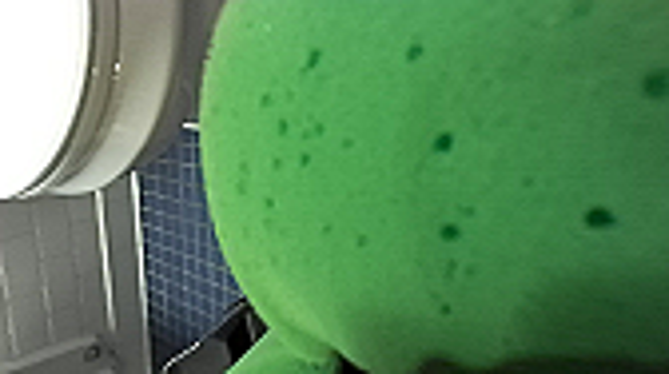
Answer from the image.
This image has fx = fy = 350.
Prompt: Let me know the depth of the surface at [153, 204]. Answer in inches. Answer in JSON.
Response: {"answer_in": 40.1}

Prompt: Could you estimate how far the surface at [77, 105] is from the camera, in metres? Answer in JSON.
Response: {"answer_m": 0.268}

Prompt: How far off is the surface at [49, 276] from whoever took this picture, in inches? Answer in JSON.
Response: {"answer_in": 35.2}

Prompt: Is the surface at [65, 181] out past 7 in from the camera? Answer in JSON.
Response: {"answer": true}

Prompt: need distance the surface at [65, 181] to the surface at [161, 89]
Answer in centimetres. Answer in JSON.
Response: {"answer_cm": 17.9}

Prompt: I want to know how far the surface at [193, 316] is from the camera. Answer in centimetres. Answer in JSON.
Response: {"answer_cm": 101.3}

